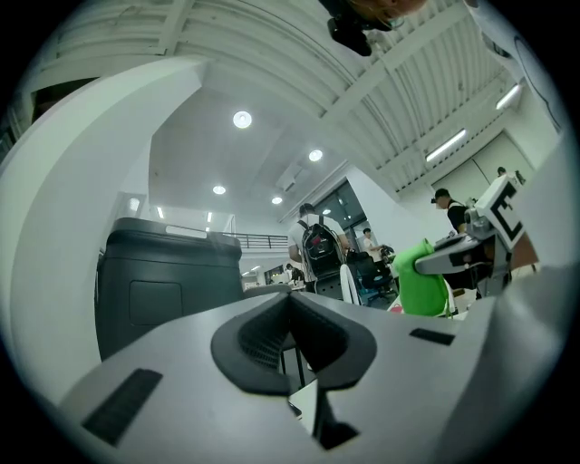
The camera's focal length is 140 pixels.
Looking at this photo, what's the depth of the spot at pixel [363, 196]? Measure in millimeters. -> The camera is 4527 mm from the spot at pixel [363, 196].
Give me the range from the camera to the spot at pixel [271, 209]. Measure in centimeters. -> Estimated at 702.4 cm.
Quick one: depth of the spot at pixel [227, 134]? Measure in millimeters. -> Around 3276 mm.
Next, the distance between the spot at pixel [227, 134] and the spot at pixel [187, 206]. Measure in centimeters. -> Around 349.4 cm, point to point.
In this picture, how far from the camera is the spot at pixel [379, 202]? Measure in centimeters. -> 409.9 cm from the camera.
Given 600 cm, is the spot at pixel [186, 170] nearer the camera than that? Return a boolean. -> true
